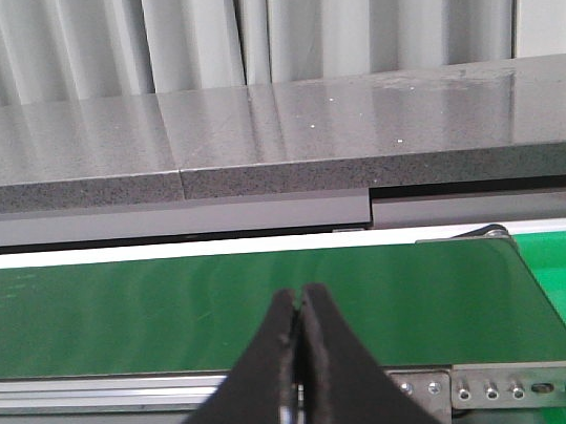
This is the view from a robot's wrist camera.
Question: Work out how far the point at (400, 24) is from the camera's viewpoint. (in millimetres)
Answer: about 1149 millimetres

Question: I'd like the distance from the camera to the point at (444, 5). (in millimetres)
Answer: about 1066 millimetres

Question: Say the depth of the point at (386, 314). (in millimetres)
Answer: about 344 millimetres

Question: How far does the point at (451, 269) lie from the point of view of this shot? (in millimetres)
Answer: about 386 millimetres

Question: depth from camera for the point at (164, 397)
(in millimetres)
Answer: about 322 millimetres

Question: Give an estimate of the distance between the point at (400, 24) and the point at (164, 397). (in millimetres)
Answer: about 1041 millimetres

